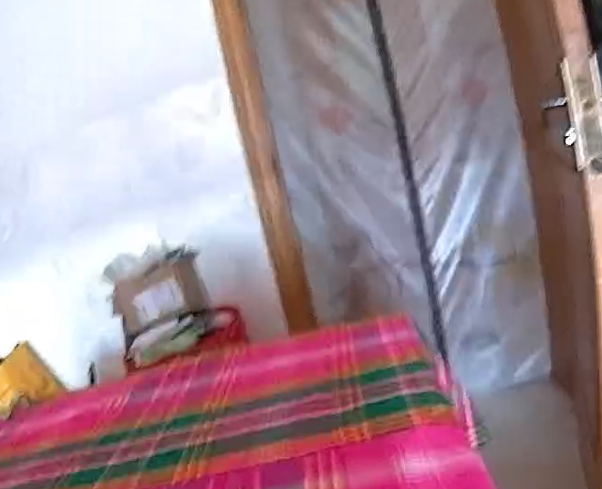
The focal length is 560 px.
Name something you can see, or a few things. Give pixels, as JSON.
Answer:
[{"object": "open wooden door", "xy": [558, 226]}]

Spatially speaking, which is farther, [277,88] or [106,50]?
[277,88]

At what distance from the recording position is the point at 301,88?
1.757m

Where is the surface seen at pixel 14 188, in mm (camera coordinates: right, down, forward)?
(-843, -213, 1516)

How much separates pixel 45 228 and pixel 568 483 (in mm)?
1609

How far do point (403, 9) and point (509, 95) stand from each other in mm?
447

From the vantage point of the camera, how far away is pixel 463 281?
1.838 meters

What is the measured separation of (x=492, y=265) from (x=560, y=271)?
312 mm

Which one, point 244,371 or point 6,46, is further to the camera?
point 6,46

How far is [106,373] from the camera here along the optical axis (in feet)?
4.635

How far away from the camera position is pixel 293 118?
1767mm

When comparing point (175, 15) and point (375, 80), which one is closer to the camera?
point (175, 15)

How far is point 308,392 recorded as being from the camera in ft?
1.669

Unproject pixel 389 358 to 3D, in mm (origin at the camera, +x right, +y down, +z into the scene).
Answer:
(87, 113, 543)

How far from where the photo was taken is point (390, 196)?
71.02 inches

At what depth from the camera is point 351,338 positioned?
64.1 centimetres

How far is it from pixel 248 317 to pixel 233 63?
0.703 meters

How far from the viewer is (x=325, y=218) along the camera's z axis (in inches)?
71.08
